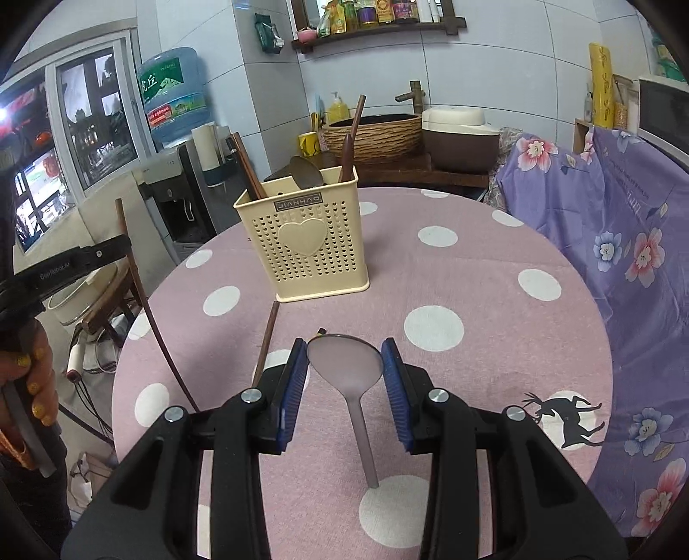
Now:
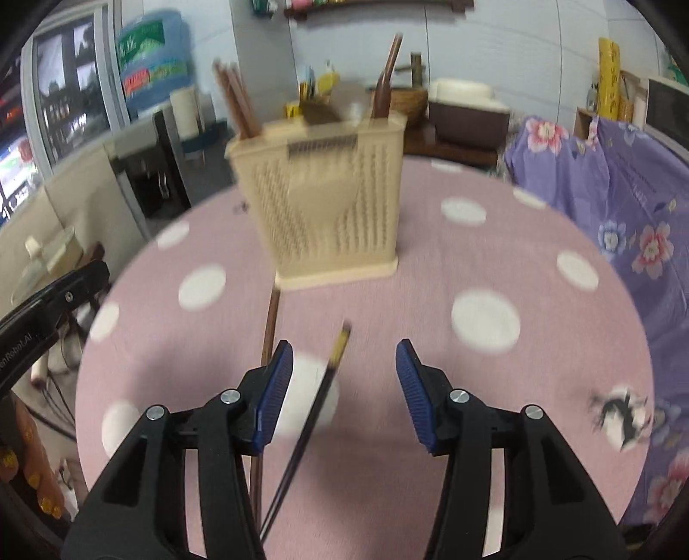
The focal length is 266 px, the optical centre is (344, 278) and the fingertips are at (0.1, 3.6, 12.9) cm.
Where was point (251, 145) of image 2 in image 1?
[249, 199]
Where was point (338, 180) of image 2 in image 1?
[312, 223]
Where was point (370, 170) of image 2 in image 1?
[334, 215]
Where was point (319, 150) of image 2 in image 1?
[296, 202]
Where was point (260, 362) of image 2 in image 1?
[258, 362]
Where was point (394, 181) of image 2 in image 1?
[354, 222]
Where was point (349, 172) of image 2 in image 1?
[319, 218]
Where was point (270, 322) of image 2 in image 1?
[269, 328]
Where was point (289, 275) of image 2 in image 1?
[285, 294]
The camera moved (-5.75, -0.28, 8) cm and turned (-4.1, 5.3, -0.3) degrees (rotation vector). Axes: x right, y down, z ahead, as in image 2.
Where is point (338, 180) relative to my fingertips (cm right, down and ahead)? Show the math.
Match in image 1: (312, 223)
Lens distortion: small
Without the rotation = (312, 223) rotated by (4.1, -5.3, 0.3) degrees = (286, 202)
Parallax in x = 286 - 338 = -52 px
Pixels from centre = 286 - 344 = -58 px
Depth = (focal length · move right - pixels from centre · move ahead) / parallax = (266 · (-5.75) - (-58) · 8) / (-52) = (-1529.5 - (-464)) / (-52) = -1065.5 / (-52) = 20.5 cm
Right of the camera ≈ -0.5 cm
Down from the camera ≈ -8.0 cm
From the fingertips = (right, down, depth) - fingertips = (-0.5, -8.0, 20.5) - (0.1, 3.6, 12.9) = (-0.6, -11.6, 7.6) cm
Between the fingers? no
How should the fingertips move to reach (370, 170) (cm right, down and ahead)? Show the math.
Match in image 1: (334, 215)
Lens distortion: small
Without the rotation = (334, 215) rotated by (4.1, -5.3, 0.3) degrees = (309, 194)
Parallax in x = 309 - 370 = -61 px
Pixels from centre = 309 - 344 = -35 px
Depth = (focal length · move right - pixels from centre · move ahead) / parallax = (266 · (-5.75) - (-35) · 8) / (-61) = (-1529.5 - (-280)) / (-61) = -1249.5 / (-61) = 20.5 cm
Right of the camera ≈ 2.1 cm
Down from the camera ≈ -8.9 cm
From the fingertips = (right, down, depth) - fingertips = (2.1, -8.9, 20.5) - (0.1, 3.6, 12.9) = (2.0, -12.5, 7.6) cm
Between the fingers? no
